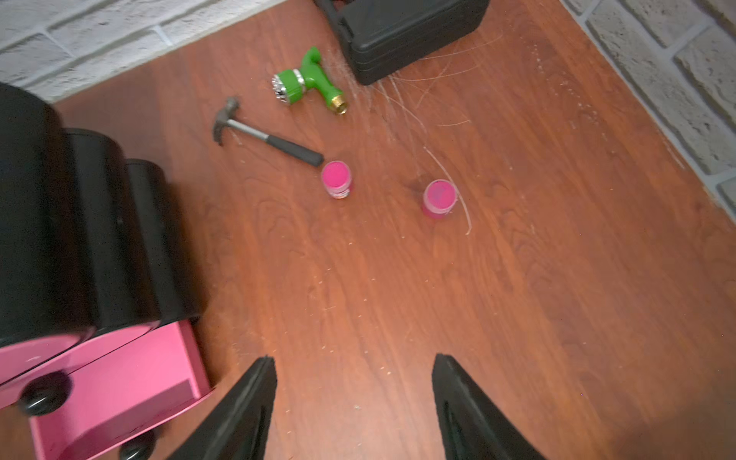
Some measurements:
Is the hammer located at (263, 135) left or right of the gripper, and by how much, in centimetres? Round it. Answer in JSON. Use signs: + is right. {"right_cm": -14}
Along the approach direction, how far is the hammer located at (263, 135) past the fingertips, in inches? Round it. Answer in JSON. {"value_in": 12}
